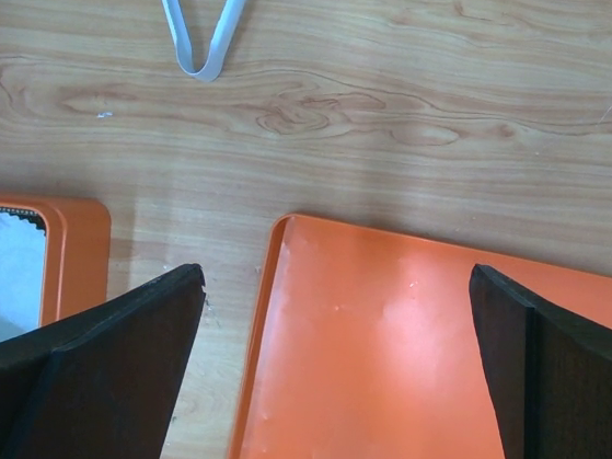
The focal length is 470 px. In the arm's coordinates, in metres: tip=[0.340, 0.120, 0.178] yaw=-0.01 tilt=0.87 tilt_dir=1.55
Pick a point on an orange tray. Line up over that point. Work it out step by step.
Orange tray: at (366, 406)
Spot straight below the gripper: (344, 245)
Offset right in the picture ≈ 0.015 m
Offset up in the picture ≈ -0.109 m
Picture right, in the arm's axes = (cos(yaw), sin(yaw)) = (cos(-0.01), sin(-0.01)) = (1.000, -0.010)
Picture up, in the arm's axes = (-sin(yaw), cos(yaw)) = (0.010, 1.000)
Move = offset right × picture right + offset up × picture up = 0.015 × (1.000, -0.010) + (-0.109) × (0.010, 1.000) = (0.014, -0.109) m
Goal = tip + move = (0.340, 0.120) + (0.014, -0.109) = (0.354, 0.011) m
Distance to move = √(0.014² + (-0.109)²) = 0.110 m
Already lined up (within 0.02 m)? 0.110 ≥ 0.02, so no
